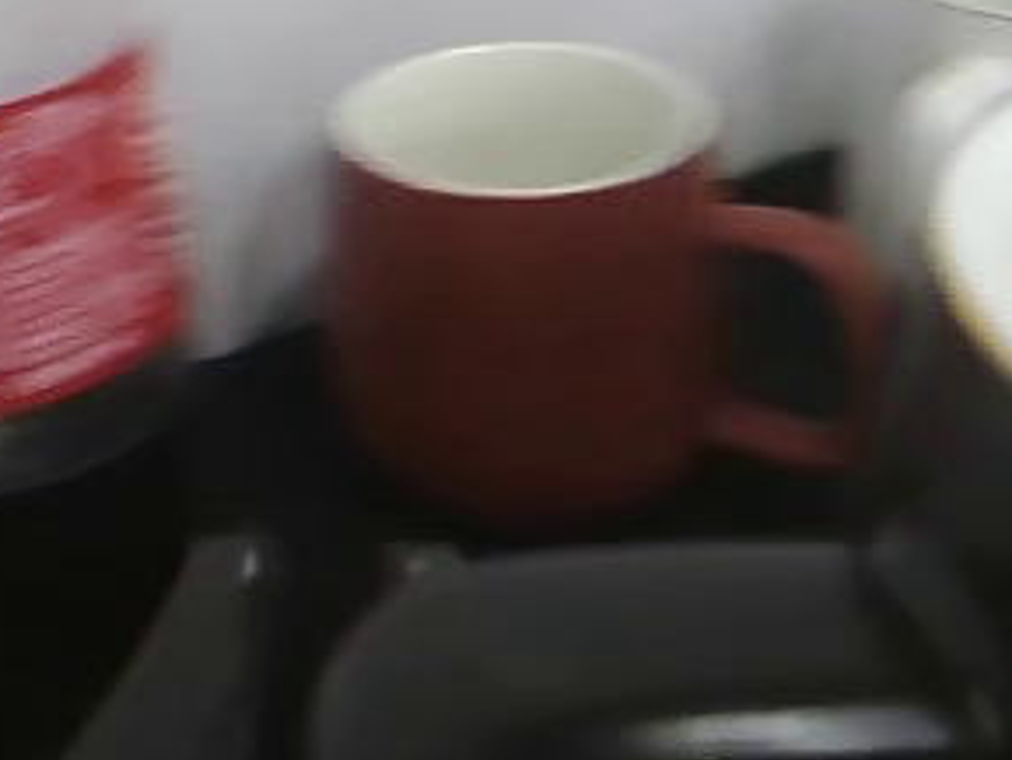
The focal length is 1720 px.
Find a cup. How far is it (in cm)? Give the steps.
Position in the image: (537, 225)
Edges: (328, 308), (845, 234)
Span in the image = √((845 − 328)² + (308 − 234)²) = 522 px
True span ≈ 11.2 cm
Depth = focal length × true span ÷ span in the image = 1720 × 11.2 ÷ 522 = 36.9 cm
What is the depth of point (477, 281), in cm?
35.8
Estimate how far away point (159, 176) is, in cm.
24.4
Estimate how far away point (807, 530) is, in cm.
36.6
